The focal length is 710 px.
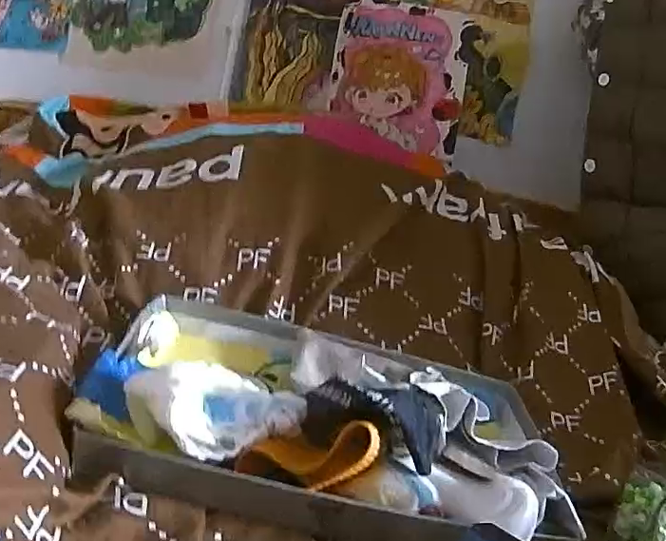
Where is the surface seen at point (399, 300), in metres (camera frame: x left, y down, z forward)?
(-0.071, 0.032, 0.760)

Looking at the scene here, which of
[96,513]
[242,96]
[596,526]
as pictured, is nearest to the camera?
[96,513]

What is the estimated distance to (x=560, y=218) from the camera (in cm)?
127.8

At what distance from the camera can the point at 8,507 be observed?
321 millimetres

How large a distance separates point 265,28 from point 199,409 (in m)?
0.948

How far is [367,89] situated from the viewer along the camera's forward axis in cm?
126.0

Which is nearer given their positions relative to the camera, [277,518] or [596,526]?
[277,518]

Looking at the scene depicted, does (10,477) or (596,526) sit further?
(596,526)

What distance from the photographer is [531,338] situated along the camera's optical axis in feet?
2.433

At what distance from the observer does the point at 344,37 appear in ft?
4.066

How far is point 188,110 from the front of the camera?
117.5 centimetres

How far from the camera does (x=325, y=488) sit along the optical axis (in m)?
0.442

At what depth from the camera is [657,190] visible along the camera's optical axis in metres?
0.966

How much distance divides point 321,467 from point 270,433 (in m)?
0.045

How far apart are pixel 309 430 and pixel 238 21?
3.139ft

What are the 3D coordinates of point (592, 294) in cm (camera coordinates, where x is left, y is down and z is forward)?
(-31.8, 2.2, 83.0)

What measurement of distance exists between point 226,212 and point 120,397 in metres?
0.321

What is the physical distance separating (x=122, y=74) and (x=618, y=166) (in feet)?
2.795

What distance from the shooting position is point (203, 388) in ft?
1.489

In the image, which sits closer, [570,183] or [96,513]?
[96,513]

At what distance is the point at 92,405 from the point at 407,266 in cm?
44.1

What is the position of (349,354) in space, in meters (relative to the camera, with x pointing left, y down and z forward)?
(-0.015, 0.074, 0.633)

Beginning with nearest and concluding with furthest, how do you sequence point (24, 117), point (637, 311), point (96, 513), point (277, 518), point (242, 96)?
point (96, 513)
point (277, 518)
point (637, 311)
point (24, 117)
point (242, 96)
